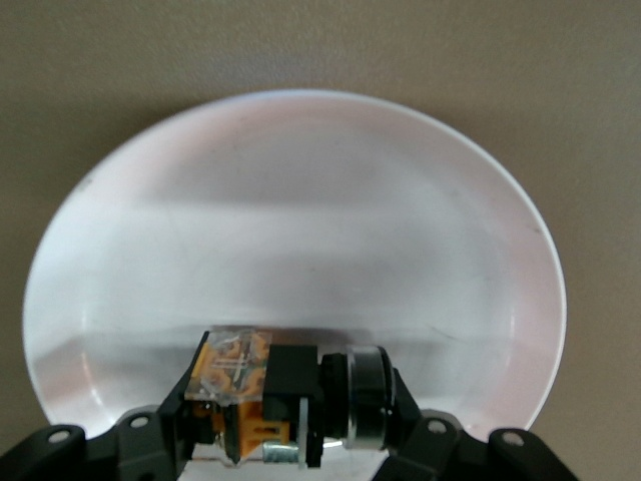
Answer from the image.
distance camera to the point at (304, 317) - 148 mm
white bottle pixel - white bottle not found
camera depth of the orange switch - 113 mm
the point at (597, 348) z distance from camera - 166 mm
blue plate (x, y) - blue plate not found
